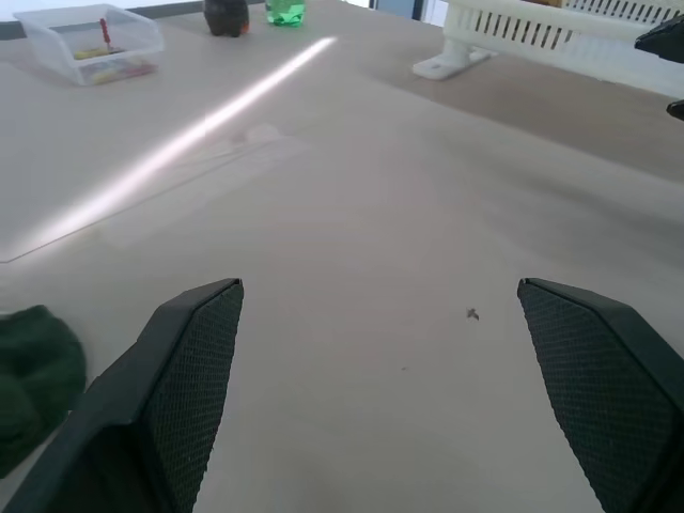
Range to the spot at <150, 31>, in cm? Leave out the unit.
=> 44.8
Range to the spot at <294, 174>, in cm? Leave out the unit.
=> 30.9
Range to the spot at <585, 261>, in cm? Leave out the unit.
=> 25.5
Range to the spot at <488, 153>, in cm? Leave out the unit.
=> 35.8
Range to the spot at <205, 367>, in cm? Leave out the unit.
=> 7.7
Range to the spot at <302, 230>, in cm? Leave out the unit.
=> 25.9
